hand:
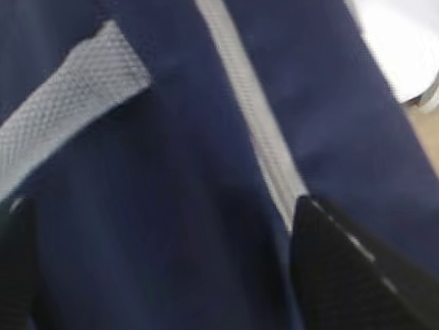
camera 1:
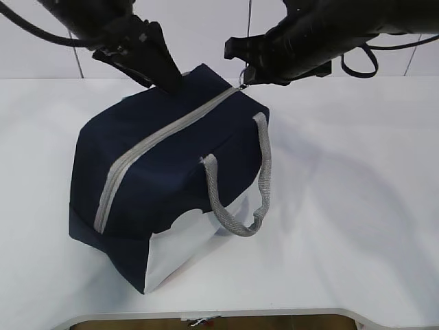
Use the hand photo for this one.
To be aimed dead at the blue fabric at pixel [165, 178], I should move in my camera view up.
